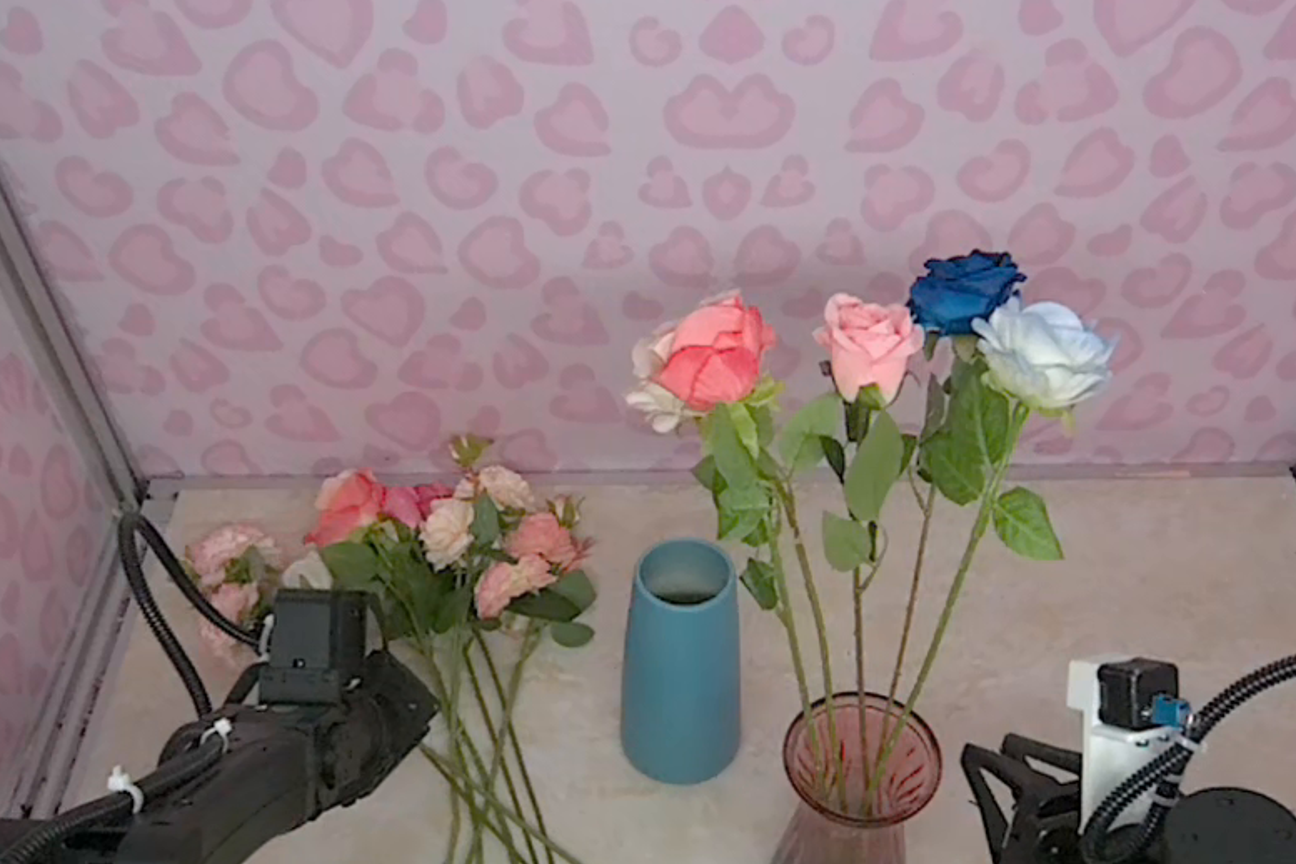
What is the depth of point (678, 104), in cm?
98.0
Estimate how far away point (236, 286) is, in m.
1.096
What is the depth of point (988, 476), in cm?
71.8
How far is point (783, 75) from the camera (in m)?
0.964
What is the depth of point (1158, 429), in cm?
123.0
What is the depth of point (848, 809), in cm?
75.1
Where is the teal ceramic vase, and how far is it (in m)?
(681, 658), 0.912 m
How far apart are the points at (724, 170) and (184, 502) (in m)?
0.623
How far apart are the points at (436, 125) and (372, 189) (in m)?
0.082
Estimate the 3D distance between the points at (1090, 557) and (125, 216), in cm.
90.3
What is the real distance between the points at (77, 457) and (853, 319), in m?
0.823
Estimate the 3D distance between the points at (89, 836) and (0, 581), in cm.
64.7
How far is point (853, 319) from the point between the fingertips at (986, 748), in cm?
26.2
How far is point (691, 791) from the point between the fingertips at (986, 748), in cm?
32.5
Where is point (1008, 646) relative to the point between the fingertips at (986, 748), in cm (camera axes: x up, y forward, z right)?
4.2, 36.6, 11.6
